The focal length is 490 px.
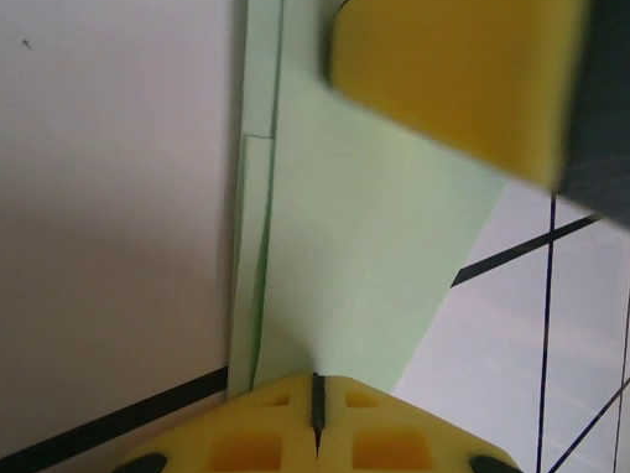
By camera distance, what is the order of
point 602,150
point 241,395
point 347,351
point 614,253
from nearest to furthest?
point 602,150, point 241,395, point 347,351, point 614,253

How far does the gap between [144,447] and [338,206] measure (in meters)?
0.053

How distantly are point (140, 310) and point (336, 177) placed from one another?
4.3 cm

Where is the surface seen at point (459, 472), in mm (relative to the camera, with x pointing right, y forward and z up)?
(18, 61, -29)

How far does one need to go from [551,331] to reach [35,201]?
0.569ft

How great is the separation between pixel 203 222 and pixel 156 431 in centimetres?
3.3

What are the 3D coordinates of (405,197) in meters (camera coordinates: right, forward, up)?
(0.020, 0.109, 0.009)

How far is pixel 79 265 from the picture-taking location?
0.211 feet

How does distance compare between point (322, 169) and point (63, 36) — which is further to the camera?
point (322, 169)

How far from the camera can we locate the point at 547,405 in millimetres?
186

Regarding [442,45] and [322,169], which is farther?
[322,169]

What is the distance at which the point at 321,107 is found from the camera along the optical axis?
0.290ft

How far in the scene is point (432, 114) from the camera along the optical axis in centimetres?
6.8

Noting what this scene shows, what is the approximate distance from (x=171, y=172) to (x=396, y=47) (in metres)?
0.037

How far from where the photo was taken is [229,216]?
7.9 centimetres

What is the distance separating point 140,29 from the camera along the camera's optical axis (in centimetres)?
6.5

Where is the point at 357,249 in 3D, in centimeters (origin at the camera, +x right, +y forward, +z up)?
(0.9, 10.1, -0.3)

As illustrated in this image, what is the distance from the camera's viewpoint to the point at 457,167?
0.399 feet

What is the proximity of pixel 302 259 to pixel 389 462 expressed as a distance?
37 mm

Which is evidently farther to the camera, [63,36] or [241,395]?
[241,395]

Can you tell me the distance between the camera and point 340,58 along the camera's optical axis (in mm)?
78

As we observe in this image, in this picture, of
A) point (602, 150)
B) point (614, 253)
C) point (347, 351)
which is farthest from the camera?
point (614, 253)

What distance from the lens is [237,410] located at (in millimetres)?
78
